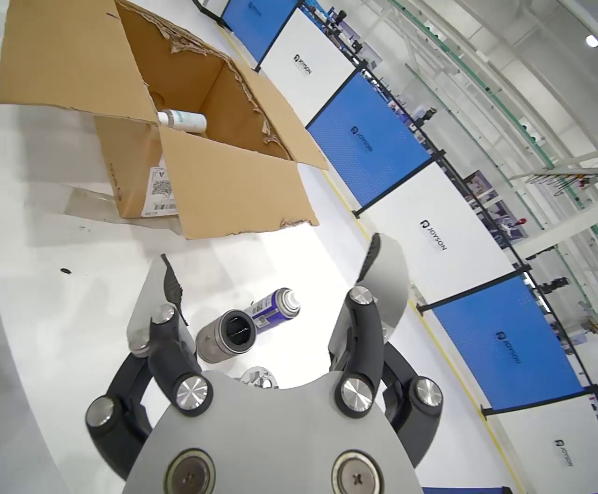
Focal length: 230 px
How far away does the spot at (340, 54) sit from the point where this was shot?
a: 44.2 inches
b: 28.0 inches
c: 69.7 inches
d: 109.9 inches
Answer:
d
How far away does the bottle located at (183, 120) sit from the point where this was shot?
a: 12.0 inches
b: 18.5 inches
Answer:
b
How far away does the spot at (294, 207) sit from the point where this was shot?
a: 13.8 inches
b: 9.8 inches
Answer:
a
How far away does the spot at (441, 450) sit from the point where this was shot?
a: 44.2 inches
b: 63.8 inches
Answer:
b
